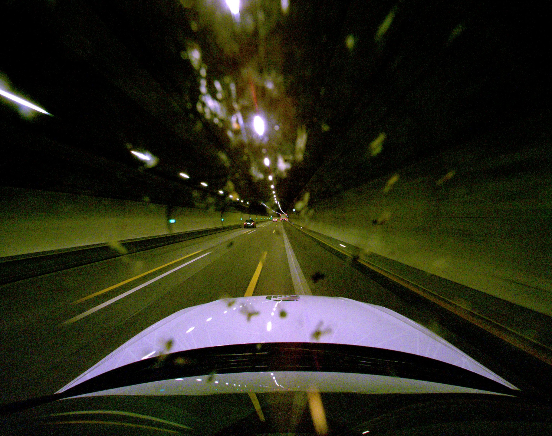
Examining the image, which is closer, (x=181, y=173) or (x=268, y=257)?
(x=268, y=257)

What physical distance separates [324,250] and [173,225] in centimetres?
1888

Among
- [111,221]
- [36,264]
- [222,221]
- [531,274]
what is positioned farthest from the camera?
[222,221]

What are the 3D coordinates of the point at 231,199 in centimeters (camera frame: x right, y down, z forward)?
(-842, -299, 3604)

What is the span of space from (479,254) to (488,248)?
204mm

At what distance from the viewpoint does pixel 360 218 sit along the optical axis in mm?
10360

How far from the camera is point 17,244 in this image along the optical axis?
915 centimetres

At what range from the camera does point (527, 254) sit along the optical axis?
131 inches

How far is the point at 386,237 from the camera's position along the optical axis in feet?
25.0

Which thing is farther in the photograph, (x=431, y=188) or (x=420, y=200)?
(x=420, y=200)

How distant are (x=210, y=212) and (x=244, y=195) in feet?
22.1

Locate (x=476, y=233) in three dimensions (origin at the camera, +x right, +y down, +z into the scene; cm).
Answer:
(400, 33, 420)

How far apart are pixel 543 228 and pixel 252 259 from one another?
23.2ft

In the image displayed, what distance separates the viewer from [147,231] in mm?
18027

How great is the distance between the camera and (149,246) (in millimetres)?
10809

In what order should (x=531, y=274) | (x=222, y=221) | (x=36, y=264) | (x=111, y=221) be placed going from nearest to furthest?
(x=531, y=274)
(x=36, y=264)
(x=111, y=221)
(x=222, y=221)

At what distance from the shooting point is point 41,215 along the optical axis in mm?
10203

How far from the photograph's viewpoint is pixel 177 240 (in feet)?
45.6

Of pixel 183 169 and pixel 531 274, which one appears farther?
pixel 183 169

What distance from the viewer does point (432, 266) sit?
512 cm

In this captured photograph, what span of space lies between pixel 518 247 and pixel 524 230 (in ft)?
0.92

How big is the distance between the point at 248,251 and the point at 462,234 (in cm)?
778

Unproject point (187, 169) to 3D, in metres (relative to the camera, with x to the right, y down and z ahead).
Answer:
(-6.65, -3.33, 14.84)
